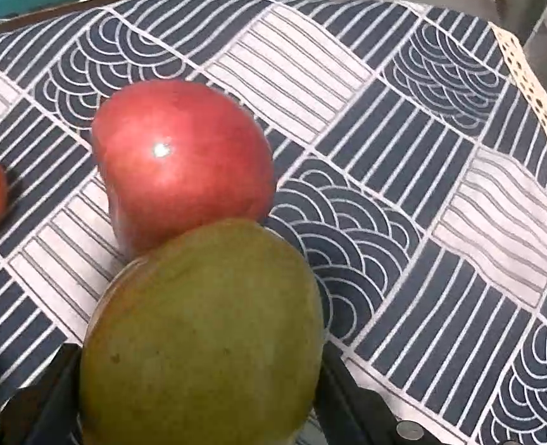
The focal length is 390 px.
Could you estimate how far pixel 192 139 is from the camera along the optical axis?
113 mm

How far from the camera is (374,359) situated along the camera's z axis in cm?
15.6

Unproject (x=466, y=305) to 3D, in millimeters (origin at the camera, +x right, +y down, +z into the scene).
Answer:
(95, 37, 169)

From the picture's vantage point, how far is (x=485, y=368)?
0.512ft

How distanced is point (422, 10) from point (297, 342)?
25.5 cm

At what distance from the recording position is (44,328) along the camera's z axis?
5.70 inches

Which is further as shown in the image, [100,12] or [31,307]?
[100,12]

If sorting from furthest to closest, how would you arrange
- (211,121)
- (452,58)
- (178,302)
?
(452,58) → (211,121) → (178,302)

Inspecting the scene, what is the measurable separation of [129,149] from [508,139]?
0.212 m

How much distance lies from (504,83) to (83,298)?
0.933 ft

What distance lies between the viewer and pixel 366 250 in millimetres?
177

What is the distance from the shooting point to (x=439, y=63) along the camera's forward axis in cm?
22.8

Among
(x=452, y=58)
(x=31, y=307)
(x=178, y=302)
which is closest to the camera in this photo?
(x=178, y=302)

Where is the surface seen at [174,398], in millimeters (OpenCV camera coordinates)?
(-20, 37, 75)

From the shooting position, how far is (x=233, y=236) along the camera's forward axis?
0.309 ft

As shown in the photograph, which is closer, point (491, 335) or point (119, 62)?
point (491, 335)

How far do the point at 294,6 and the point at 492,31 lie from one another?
15.3 cm

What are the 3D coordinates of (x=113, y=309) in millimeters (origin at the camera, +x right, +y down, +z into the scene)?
(-39, 21, 88)

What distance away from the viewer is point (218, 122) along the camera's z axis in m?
0.118

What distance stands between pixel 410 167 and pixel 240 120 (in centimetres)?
11.3

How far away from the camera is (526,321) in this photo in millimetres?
163

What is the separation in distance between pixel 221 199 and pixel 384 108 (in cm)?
14.1

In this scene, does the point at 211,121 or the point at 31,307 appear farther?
the point at 31,307
